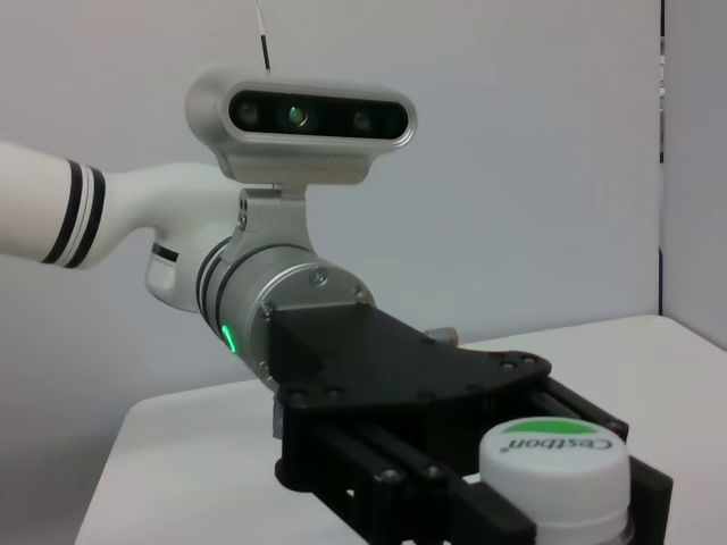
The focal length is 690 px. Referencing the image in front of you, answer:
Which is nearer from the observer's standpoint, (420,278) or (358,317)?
(358,317)

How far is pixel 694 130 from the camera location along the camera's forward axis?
685 millimetres

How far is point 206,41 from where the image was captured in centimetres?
64.8

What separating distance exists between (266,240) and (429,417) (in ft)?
0.45

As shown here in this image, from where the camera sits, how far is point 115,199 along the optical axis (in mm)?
378

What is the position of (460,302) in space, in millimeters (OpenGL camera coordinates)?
(100, -32, -772)

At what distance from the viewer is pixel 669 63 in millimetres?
711

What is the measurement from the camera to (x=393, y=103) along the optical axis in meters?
0.27

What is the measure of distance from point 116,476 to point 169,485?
0.188ft

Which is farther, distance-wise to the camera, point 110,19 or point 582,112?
point 582,112

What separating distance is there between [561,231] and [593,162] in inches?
3.13

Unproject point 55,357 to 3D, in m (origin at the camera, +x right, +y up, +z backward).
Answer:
(-0.324, -0.085, -0.711)

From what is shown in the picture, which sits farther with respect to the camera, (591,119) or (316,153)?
(591,119)

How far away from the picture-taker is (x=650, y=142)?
74.4 centimetres

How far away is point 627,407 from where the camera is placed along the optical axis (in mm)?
612

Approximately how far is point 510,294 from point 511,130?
0.18 meters

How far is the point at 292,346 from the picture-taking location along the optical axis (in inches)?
9.22
